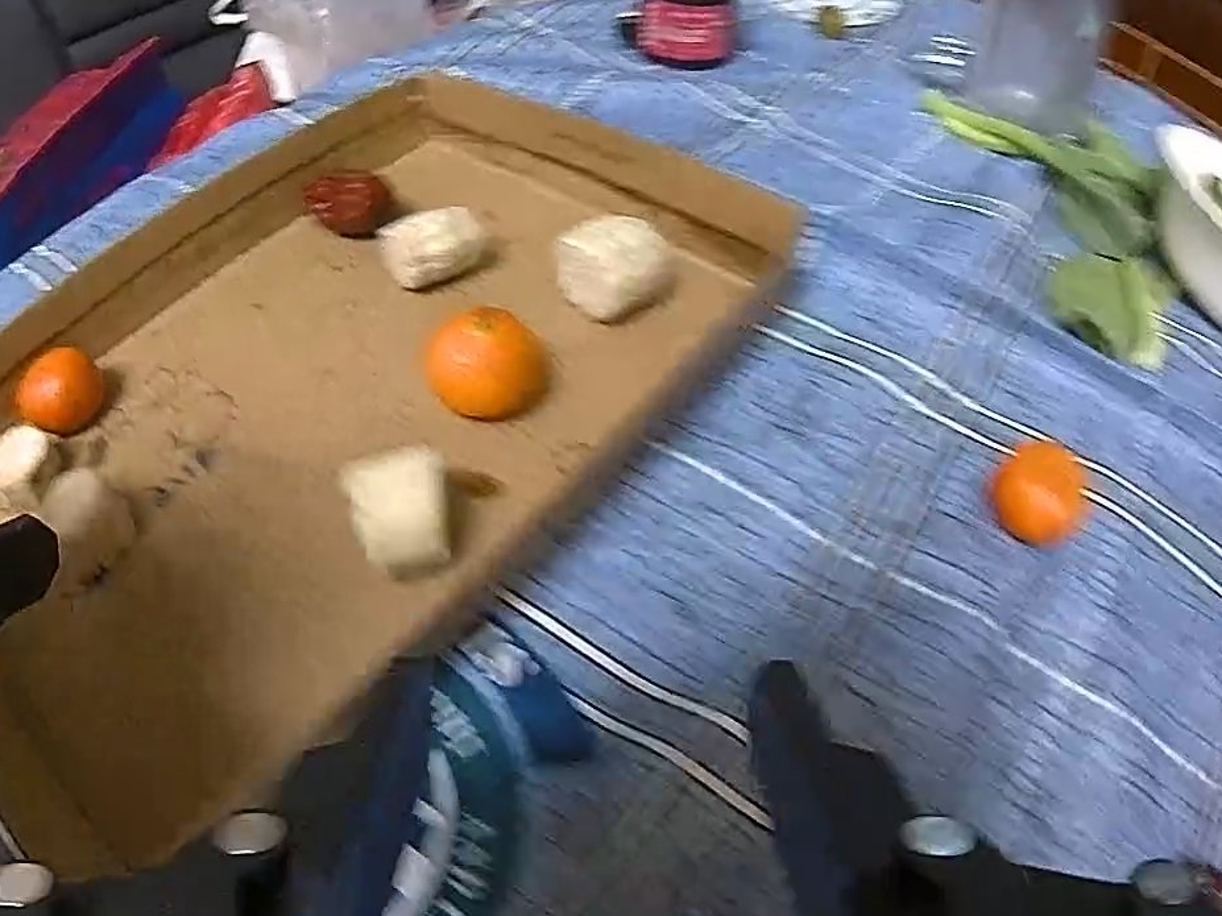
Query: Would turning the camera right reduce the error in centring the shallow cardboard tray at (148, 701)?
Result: no
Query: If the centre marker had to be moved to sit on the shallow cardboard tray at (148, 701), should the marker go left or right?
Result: left
